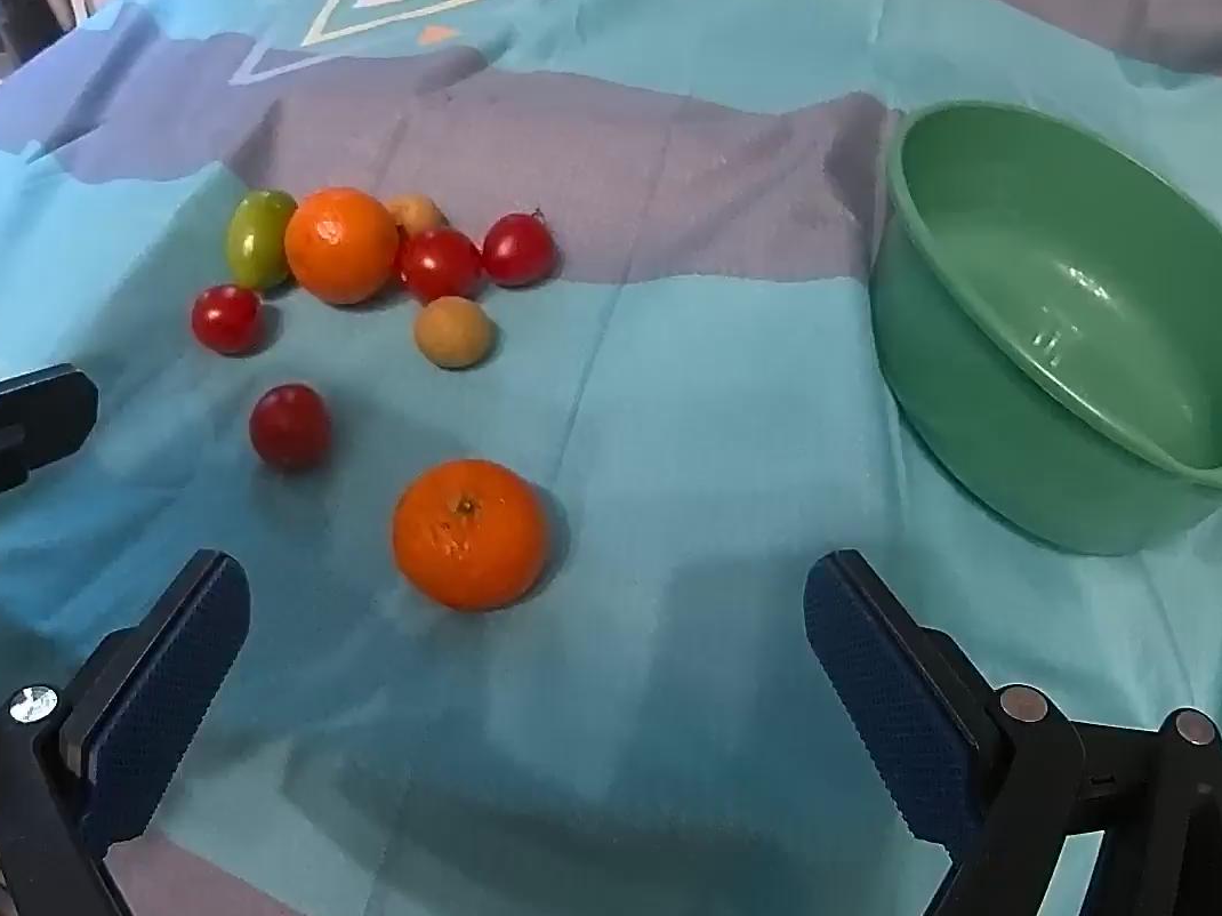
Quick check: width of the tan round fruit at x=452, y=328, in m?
Just about 0.027 metres.
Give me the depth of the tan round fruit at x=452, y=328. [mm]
I'd estimate 241 millimetres.
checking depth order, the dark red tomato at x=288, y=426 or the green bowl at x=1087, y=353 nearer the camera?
Pretty sure it's the dark red tomato.
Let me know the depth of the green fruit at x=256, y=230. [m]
About 0.264 metres from the camera.
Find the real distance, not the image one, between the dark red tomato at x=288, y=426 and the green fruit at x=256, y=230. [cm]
That's roughly 9.5 centimetres.
